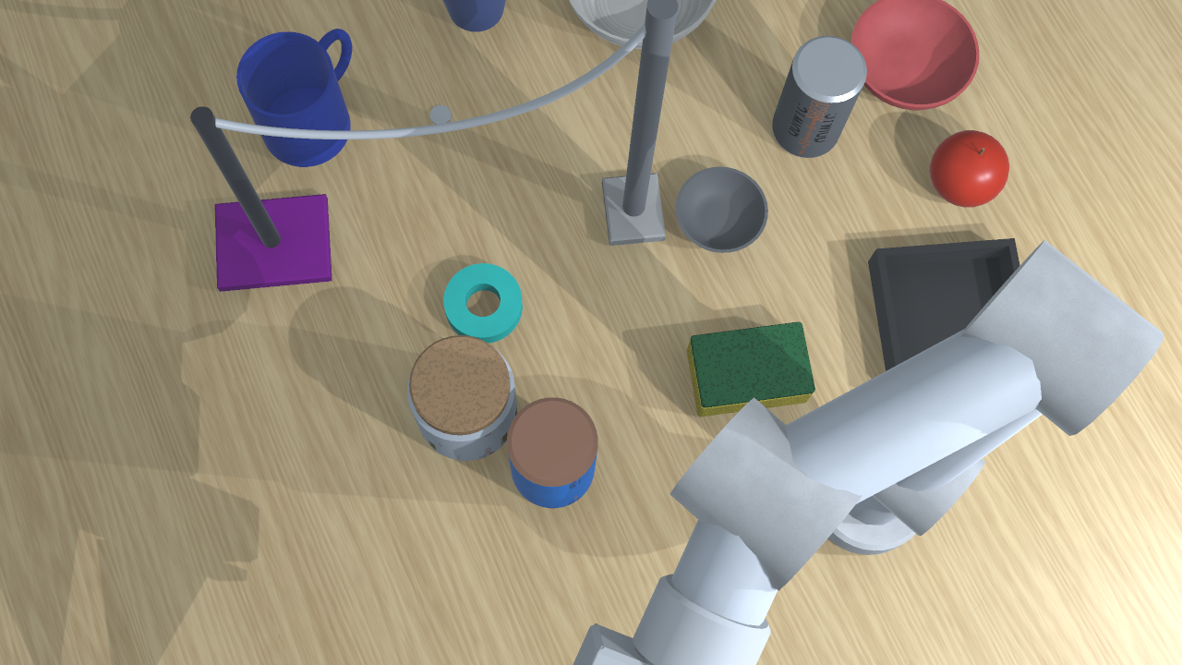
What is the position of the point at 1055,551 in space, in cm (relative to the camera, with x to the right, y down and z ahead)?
(40.8, 19.3, 115.6)

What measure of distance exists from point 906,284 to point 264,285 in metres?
0.592

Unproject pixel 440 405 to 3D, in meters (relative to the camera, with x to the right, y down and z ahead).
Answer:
(-0.123, 0.060, 1.075)

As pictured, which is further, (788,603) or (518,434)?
(788,603)

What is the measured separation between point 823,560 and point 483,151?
19.42 inches

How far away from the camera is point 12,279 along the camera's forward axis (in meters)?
1.207

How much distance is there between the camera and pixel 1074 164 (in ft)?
4.159

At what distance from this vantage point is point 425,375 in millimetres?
1082

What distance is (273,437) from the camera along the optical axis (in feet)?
3.837

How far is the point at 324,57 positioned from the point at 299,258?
7.17 inches

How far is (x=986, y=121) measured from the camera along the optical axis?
4.197 ft

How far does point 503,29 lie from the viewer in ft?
4.253

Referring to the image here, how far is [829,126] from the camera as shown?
47.14 inches

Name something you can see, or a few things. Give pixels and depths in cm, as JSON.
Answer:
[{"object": "can", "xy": [552, 452], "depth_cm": 106.0}, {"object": "jar", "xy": [463, 397], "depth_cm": 107.7}]

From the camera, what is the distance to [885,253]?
3.934ft

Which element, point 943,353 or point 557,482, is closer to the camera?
point 943,353

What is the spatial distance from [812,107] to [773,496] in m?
0.532

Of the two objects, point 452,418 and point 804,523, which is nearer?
point 804,523
